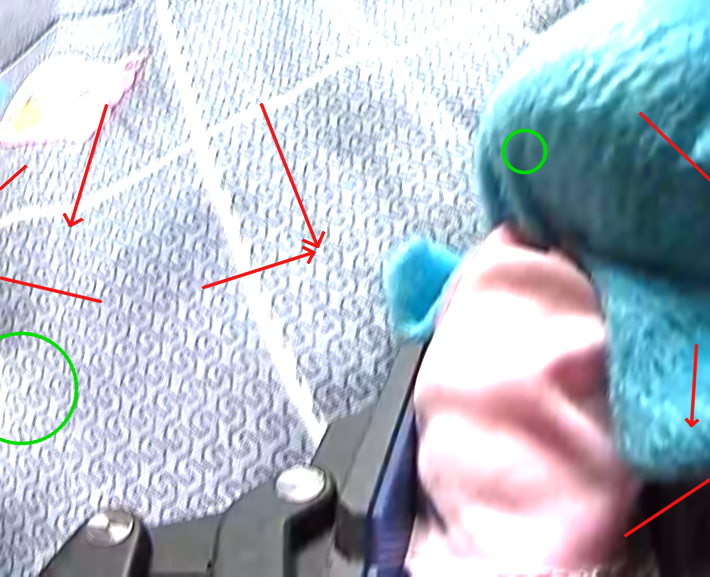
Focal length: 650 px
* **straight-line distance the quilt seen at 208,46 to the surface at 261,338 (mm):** 121
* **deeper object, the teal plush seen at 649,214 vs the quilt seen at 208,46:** quilt
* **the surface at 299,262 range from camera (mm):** 156
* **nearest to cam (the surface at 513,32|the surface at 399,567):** surface at 399,567
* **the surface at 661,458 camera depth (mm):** 65
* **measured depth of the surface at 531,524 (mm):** 76
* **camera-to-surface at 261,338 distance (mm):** 146
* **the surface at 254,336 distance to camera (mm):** 146
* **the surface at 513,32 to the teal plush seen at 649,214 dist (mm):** 134
